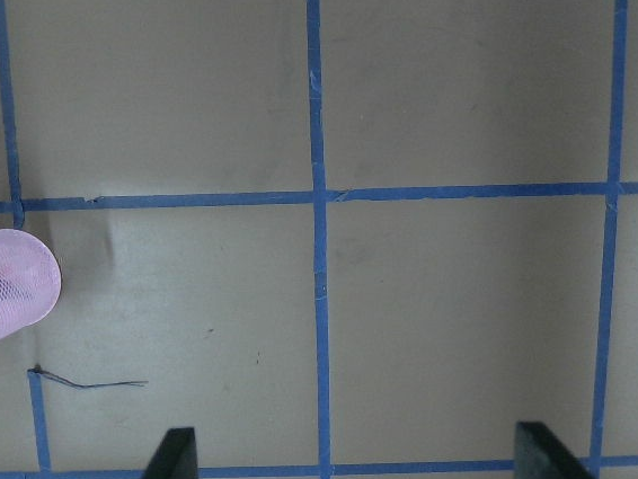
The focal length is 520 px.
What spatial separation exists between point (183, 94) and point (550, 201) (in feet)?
1.009

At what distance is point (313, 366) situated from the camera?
44.7 centimetres

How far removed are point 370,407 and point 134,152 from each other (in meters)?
0.290

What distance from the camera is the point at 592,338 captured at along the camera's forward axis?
0.445m

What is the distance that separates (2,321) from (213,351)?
0.524 ft

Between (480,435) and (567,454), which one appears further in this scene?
(480,435)

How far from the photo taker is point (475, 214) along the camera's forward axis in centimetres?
43.0

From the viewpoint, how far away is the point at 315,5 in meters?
0.407

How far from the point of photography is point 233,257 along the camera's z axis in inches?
17.06

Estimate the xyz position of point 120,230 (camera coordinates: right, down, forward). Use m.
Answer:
(-0.163, -0.007, 0.429)

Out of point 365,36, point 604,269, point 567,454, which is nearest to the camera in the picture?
point 567,454

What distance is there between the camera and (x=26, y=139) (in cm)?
41.9

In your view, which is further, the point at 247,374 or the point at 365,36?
the point at 247,374

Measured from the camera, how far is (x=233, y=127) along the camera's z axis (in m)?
0.419

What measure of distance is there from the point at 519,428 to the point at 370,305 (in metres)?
0.299

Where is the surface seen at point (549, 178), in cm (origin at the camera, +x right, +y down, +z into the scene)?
(18.6, -4.9, 42.7)

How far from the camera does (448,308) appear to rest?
0.441 m

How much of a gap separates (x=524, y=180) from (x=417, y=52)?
134 millimetres

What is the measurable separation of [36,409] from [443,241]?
1.238 ft

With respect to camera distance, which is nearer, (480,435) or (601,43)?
(601,43)

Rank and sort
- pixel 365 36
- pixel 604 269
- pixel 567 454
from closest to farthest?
pixel 567 454, pixel 365 36, pixel 604 269

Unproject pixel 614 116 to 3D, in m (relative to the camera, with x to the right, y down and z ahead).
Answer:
(0.235, -0.098, 0.420)

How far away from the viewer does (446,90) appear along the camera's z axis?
41.7 cm
